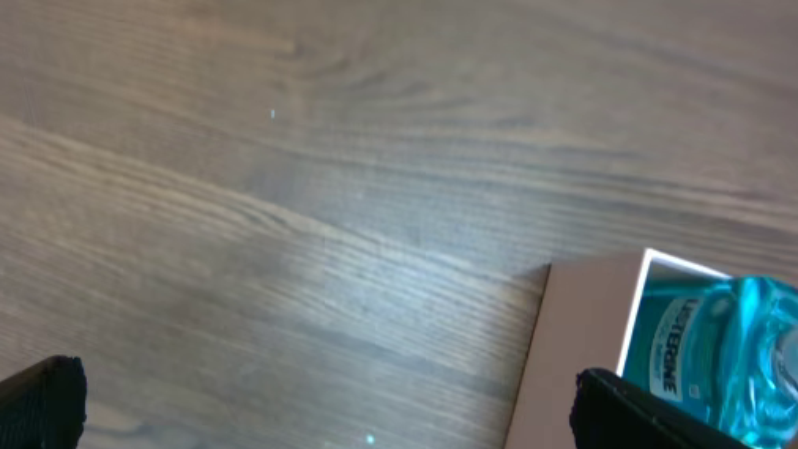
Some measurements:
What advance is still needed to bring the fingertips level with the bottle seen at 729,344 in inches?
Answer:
4.1 inches.
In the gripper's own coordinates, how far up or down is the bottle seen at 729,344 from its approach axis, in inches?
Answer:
Down by 3.2 inches.
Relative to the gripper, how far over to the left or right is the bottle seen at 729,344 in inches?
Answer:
Right by 7.1 inches.
